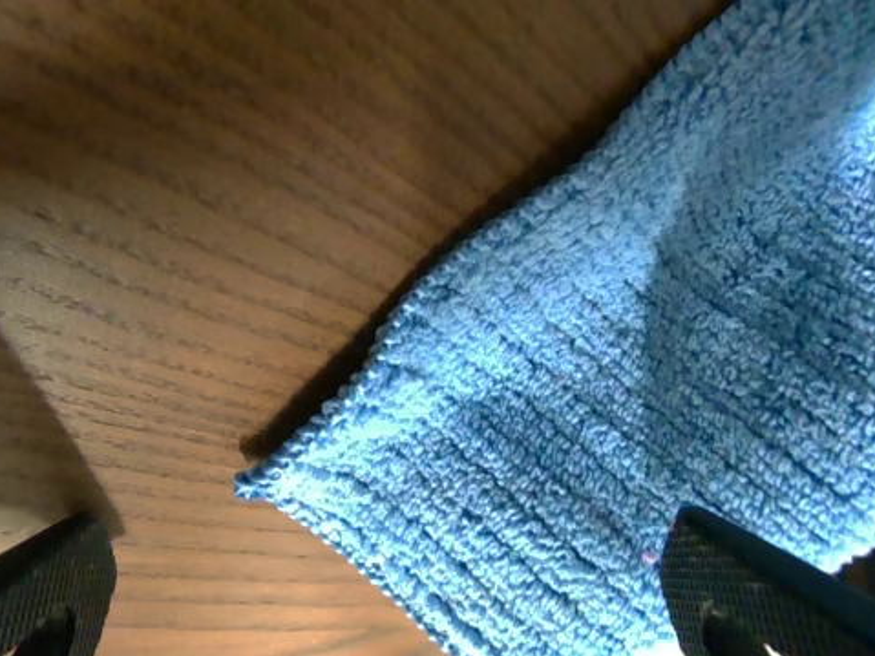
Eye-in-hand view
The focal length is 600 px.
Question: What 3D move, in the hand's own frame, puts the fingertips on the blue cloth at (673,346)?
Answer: right: 0.055 m, up: 0.023 m, forward: 0.024 m

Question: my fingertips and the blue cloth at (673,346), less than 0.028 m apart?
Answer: no

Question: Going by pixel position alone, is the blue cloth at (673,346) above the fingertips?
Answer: yes

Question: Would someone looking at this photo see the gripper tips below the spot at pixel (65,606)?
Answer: no

